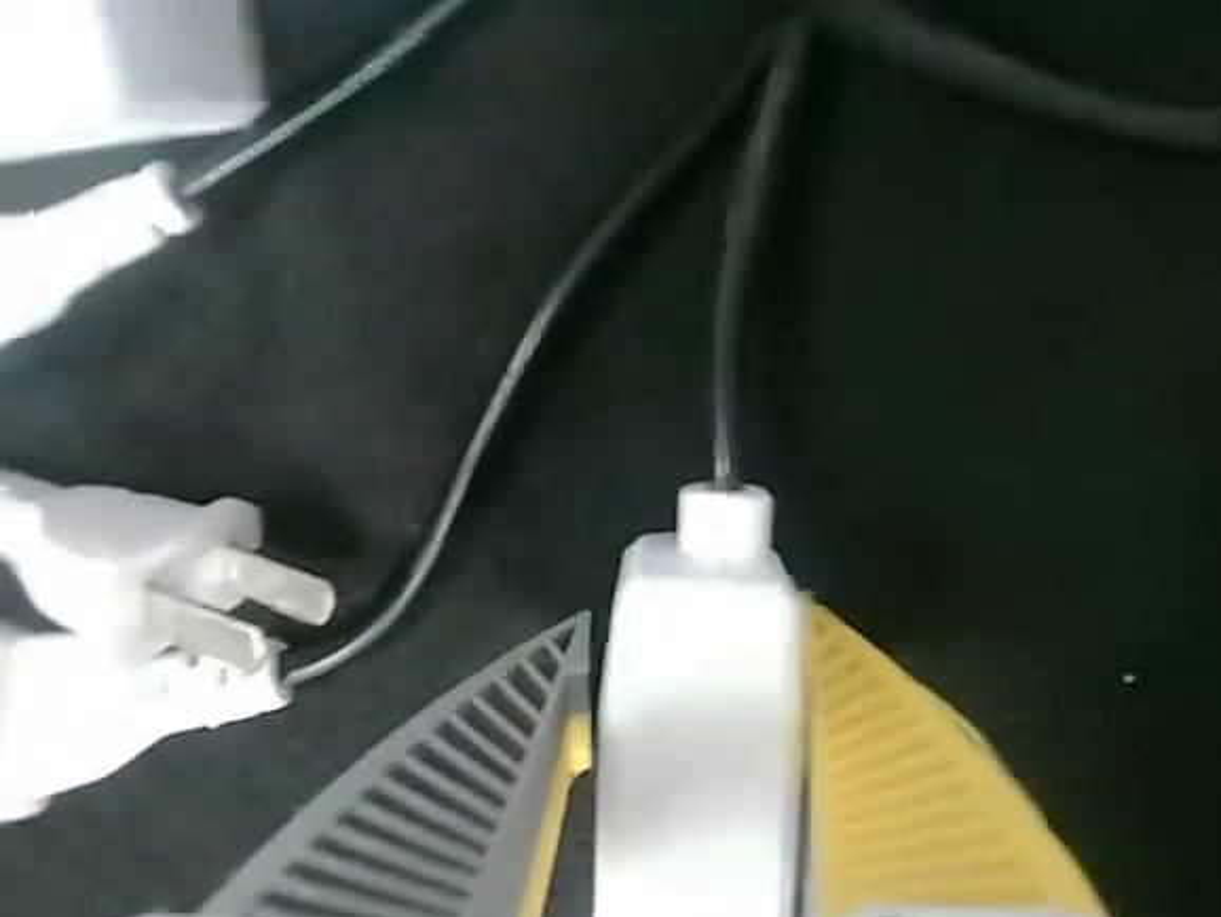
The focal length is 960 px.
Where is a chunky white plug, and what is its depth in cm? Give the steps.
Position in the image: (702, 687)
Edges: (598, 748), (798, 753)
Size in pixels = sqrt((798 - 598)^2 + (753 - 748)^2) = 200 px
Actual size: about 2.2 cm
Depth = focal length * actual size / size in pixels = 960 * 2.2 / 200 = 10.6 cm
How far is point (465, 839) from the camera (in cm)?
9.0
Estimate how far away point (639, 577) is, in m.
0.107
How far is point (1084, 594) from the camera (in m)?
0.120
